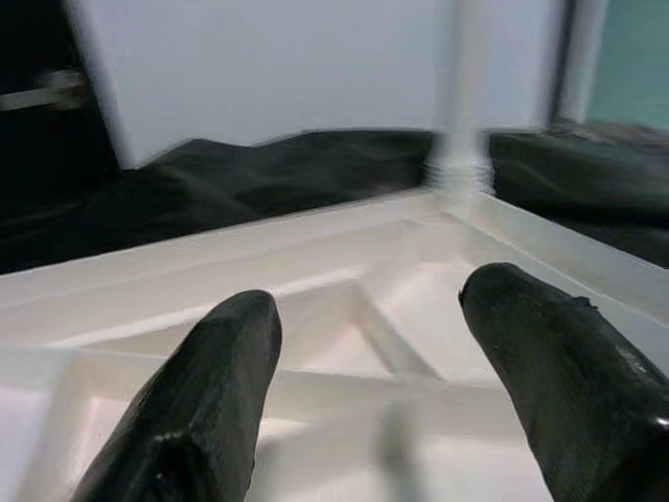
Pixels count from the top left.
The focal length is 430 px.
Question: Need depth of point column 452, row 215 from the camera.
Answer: ~13.3 inches

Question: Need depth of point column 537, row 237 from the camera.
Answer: ~11.3 inches

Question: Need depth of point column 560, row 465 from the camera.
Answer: ~2.6 inches

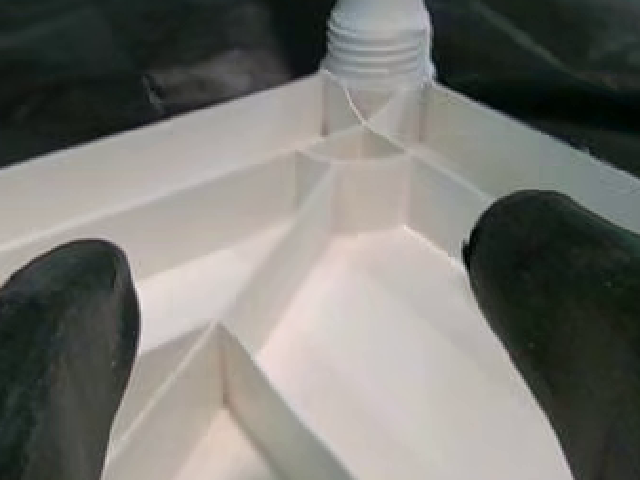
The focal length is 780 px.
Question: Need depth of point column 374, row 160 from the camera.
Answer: ~12.0 inches

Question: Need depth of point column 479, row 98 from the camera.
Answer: ~15.2 inches

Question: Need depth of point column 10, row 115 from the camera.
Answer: ~13.8 inches

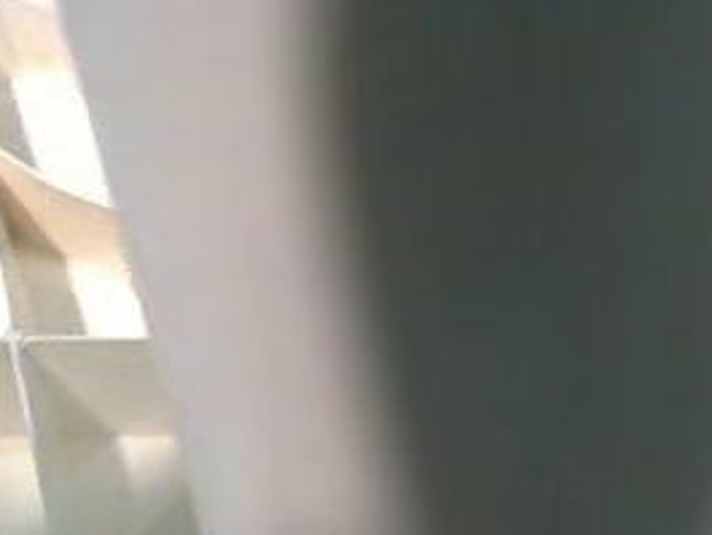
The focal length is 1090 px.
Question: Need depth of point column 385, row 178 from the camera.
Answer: ~1.7 inches

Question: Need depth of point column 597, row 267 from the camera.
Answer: ~1.7 inches

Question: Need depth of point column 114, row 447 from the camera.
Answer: ~9.5 inches

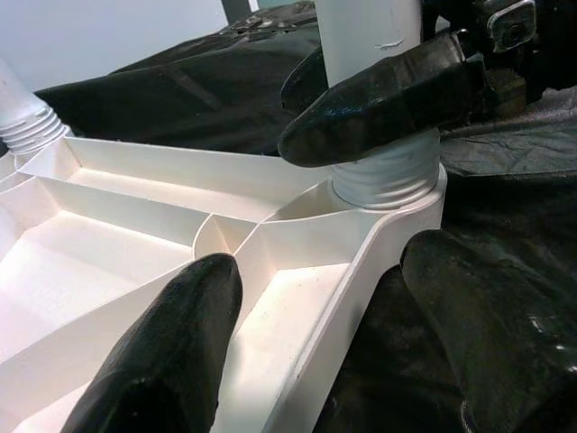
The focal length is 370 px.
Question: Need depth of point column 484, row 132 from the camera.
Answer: ~9.2 inches

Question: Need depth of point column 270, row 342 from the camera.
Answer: ~5.8 inches

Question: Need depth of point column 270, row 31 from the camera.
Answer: ~20.7 inches

